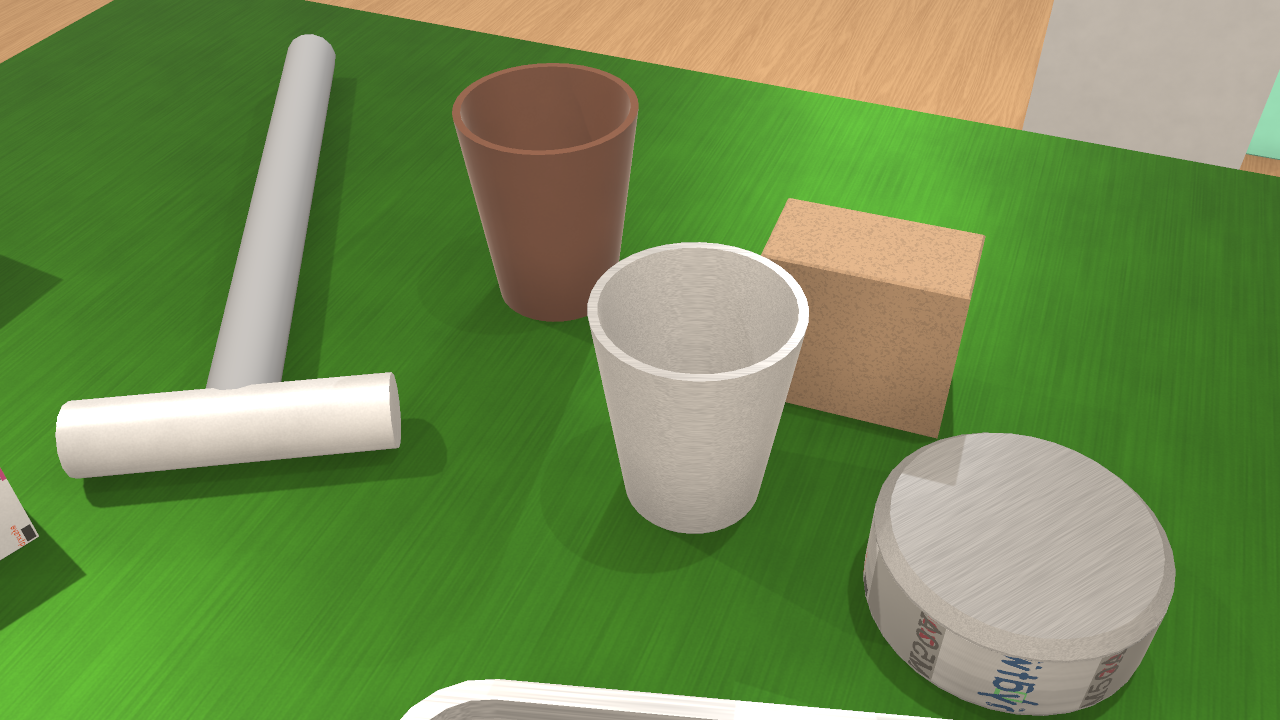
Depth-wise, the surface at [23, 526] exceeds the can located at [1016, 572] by 5.1 cm.
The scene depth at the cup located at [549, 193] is 40.2 cm.
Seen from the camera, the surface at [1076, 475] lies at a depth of 34.0 cm.
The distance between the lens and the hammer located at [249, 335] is 40.7 cm.
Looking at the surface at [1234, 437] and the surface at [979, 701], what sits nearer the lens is the surface at [979, 701].
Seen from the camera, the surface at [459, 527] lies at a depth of 37.2 cm.
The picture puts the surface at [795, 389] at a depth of 40.8 cm.
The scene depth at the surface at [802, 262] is 37.2 cm.
